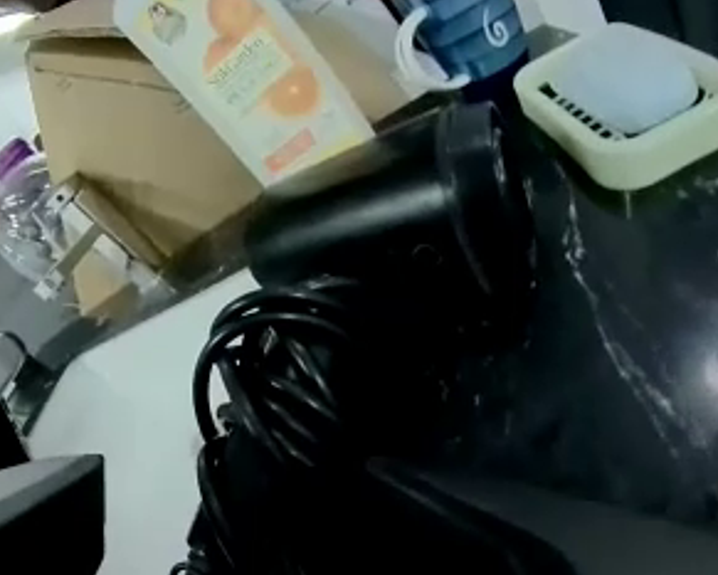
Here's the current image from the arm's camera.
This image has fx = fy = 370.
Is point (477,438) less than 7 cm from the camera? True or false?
false
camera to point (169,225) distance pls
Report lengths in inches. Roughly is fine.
17 in
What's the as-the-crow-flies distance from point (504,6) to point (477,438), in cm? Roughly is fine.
26 cm
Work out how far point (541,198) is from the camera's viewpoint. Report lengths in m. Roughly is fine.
0.18 m
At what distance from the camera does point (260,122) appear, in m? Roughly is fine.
0.25 m
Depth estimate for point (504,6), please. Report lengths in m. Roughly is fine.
0.22 m
